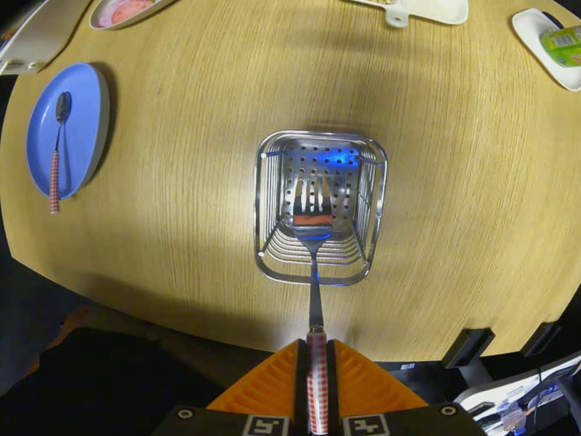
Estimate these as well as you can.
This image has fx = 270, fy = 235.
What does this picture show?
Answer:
It shows a wooden table seen from above, with a metal basket in the middle, a few dishes around the edges, and a gripper with orange fingers holding a fork.
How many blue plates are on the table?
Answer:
There is one blue plate.
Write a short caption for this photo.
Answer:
A gripper holds a fork over a wire basket on a wooden table.
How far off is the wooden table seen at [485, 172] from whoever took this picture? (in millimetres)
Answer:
approx. 222 mm
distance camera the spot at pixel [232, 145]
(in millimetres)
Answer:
approx. 252 mm
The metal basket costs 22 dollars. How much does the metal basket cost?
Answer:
The metal basket costs 22 dollars.
